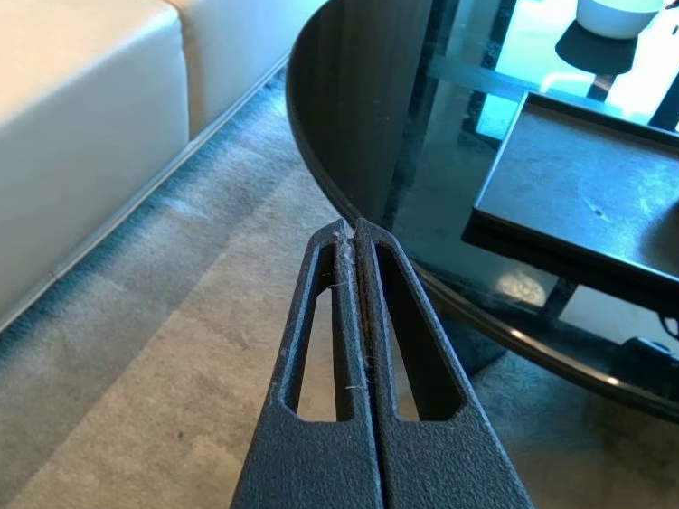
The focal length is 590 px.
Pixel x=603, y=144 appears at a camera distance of 68.2 centimetres.
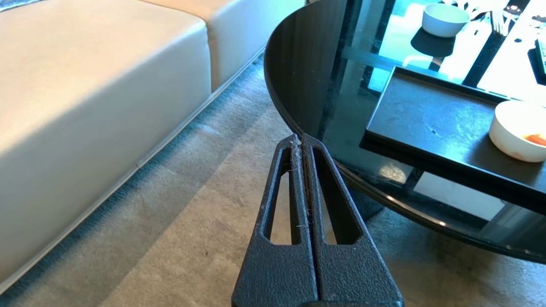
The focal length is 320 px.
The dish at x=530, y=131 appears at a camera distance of 58.1 centimetres.
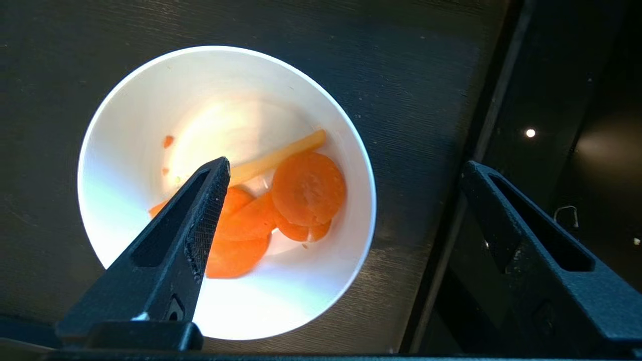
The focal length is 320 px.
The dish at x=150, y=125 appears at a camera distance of 14.7 centimetres.
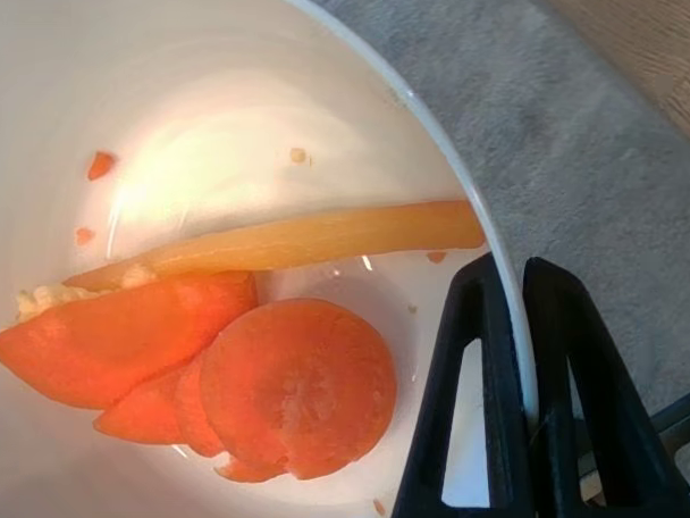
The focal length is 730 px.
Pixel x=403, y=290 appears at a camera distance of 14.5 centimetres.
